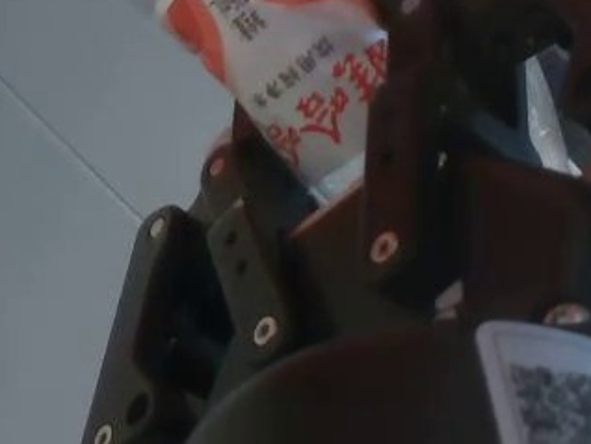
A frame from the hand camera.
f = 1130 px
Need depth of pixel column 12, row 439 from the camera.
Roughly 134 cm.
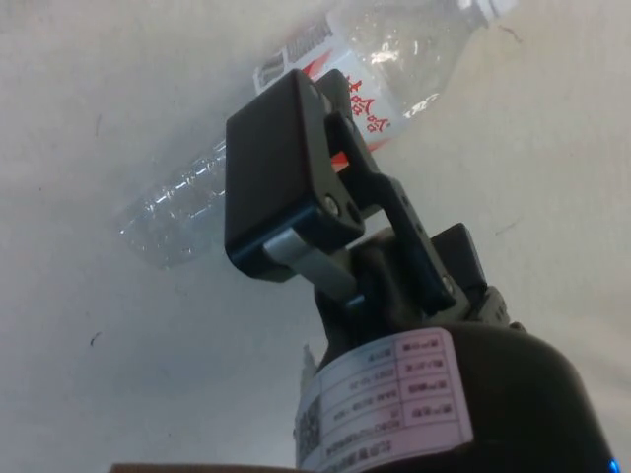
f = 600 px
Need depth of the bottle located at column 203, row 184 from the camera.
Roughly 30 cm.
